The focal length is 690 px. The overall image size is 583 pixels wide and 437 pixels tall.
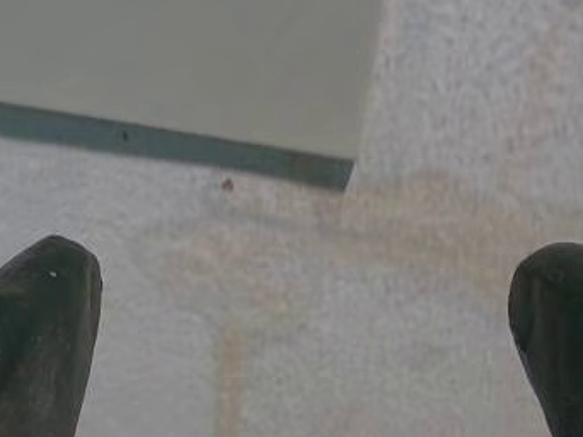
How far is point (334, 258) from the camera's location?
201 millimetres

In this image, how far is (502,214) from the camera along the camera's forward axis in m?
0.184

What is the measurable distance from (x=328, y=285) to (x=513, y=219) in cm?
5.5

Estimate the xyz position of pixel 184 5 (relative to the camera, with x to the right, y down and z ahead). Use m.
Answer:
(-0.027, -0.054, 0.175)

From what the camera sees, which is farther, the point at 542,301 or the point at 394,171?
the point at 394,171

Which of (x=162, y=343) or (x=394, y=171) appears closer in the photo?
(x=394, y=171)

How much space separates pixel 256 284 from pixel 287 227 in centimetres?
2.3

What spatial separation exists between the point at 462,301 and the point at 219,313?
75 millimetres

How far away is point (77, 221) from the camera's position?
215mm

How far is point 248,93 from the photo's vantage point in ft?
0.595

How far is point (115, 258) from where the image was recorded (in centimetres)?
21.8

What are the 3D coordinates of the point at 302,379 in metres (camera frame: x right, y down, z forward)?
(0.003, 0.052, 0.222)

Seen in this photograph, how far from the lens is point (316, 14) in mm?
170

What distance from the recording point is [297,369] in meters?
0.221

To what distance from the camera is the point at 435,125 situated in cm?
17.8

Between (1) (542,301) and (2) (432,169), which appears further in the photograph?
(2) (432,169)

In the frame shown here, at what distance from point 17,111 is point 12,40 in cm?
2.2

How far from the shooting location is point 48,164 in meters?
0.208

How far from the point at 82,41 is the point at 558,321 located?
0.146m

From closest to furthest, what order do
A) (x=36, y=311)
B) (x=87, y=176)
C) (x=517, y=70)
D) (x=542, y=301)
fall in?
(x=36, y=311) < (x=542, y=301) < (x=517, y=70) < (x=87, y=176)

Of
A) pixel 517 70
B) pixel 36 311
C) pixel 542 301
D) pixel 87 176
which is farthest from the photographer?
pixel 87 176

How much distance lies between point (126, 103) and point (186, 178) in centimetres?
2.7

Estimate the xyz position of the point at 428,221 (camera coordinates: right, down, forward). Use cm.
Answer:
(3.7, 0.1, 19.0)
